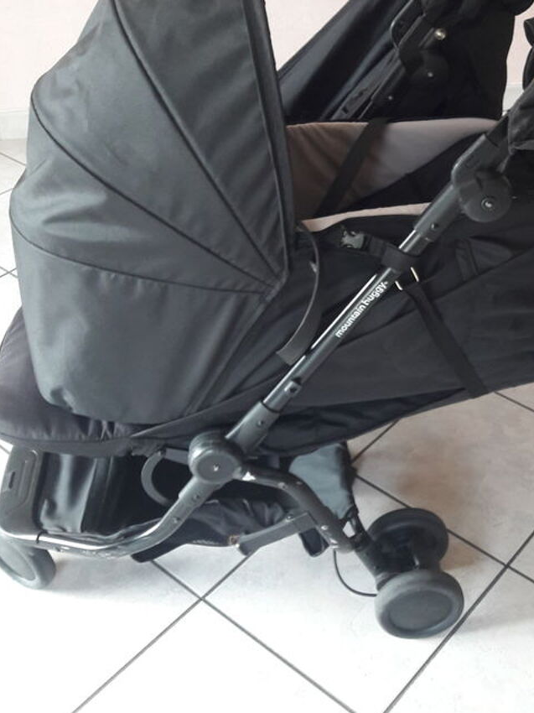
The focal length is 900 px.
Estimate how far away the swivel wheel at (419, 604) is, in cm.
129.6
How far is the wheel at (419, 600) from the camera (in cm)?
129.6
